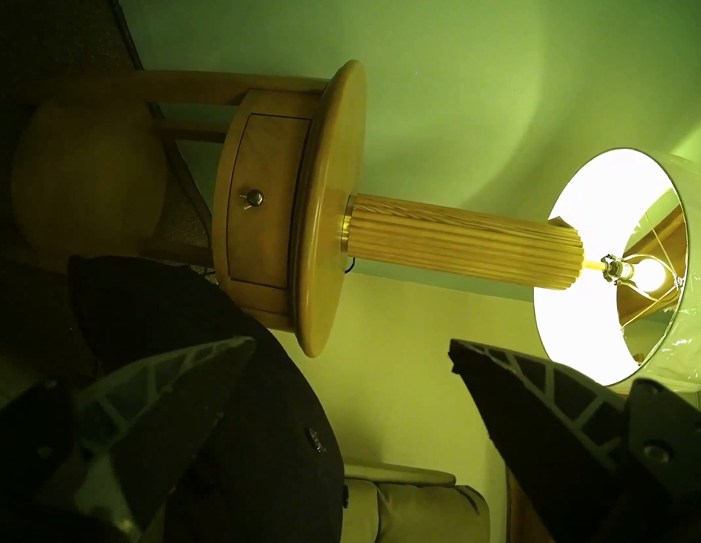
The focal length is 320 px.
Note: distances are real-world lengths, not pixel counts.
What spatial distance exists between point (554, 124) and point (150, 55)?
1.024 meters

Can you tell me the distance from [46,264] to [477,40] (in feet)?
2.940

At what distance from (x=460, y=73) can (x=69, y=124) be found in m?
0.777

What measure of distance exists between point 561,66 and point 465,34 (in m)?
0.218

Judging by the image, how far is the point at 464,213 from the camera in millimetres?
547

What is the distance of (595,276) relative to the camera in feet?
1.884

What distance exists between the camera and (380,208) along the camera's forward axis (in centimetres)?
54.5

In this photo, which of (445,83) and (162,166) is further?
(162,166)

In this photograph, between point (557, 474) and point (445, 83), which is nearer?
point (557, 474)

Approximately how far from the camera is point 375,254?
567 mm

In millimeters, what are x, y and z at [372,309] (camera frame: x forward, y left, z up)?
(1397, -98, -168)

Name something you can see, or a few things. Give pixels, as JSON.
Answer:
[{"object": "jacket", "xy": [192, 341]}]

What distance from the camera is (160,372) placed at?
78 mm

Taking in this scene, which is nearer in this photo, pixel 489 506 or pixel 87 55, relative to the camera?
pixel 87 55

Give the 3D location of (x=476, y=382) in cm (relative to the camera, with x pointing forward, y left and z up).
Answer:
(9.8, -4.0, -3.5)

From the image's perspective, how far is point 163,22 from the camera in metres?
0.618

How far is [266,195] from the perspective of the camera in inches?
13.71

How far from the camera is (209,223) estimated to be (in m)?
1.274
